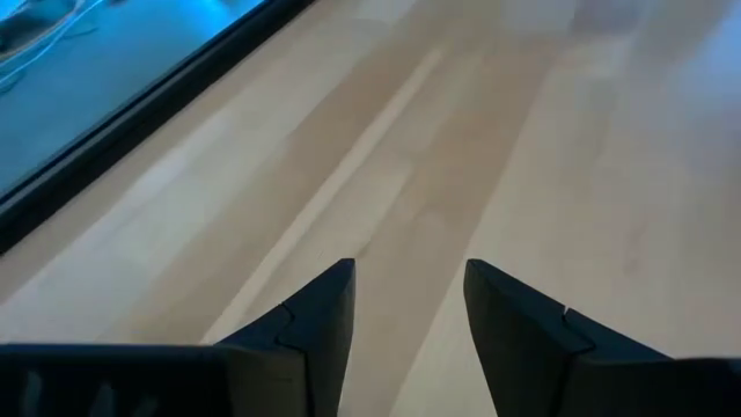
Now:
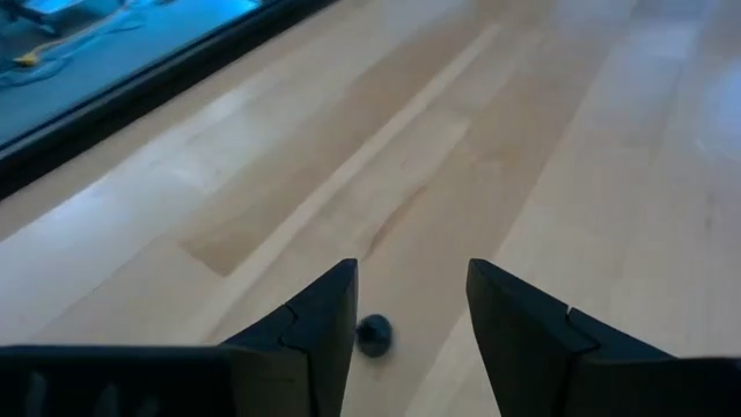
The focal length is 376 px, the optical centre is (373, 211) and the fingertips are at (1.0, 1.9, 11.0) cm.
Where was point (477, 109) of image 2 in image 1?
[416, 156]
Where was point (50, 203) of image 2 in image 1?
out of view
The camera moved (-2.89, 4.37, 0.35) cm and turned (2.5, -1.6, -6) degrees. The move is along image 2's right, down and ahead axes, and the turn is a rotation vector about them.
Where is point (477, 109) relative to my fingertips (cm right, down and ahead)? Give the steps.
In image 1: (416, 156)
Lens distortion: small
Without the rotation = (416, 156) rotated by (-2.5, 1.6, 6) degrees = (431, 178)
Disparity in y = 178 - 109 = 69 px
Pixels from centre = 178 - 211 = -33 px
Depth = (focal length * move down - pixels from centre * move ahead) / disparity = (376 * 4.37 - (-33) * 0.35) / 69 = (1643.12 - (-11.55)) / 69 = 1654.67 / 69 = 24.0 cm
Right of the camera = (x - centre x) * depth / focal length = (477 - 373) * 24.0 / 376 = 6.6 cm
Down from the camera = (y - centre y) * depth / focal length = (109 - 211) * 24.0 / 376 = -6.5 cm
From the fingertips = (right, down, depth) - fingertips = (6.6, -6.5, 24.0) - (1.0, 1.9, 11.0) = (5.6, -8.4, 13.0) cm
Would the fingertips close on that exact spot? no
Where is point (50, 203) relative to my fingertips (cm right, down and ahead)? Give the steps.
In image 1: out of view, so can't triangulate
Depth by eye ~ 20.3 cm
Right of the camera ~ -17.7 cm
Down from the camera ~ -0.5 cm
From the fingertips = (right, down, depth) - fingertips = (-17.7, -0.5, 20.3) - (1.0, 1.9, 11.0) = (-18.7, -2.4, 9.3) cm
Would the fingertips close on that exact spot? no
